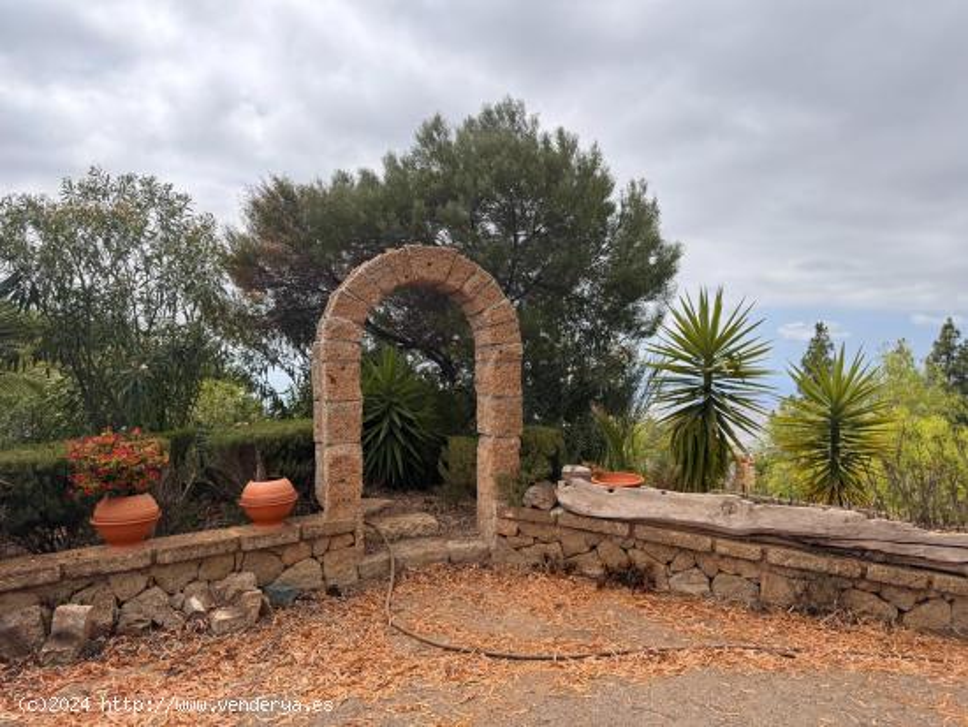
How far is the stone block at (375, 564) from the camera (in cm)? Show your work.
Opposite edges: (358, 566), (388, 566)
Real size ~ 27.9 cm
Apparent size = 388 - 358 = 30 px
Focal length ~ 600 px
Depth = focal length * real size / apparent size = 600 * 27.9 / 30 = 558.0 cm
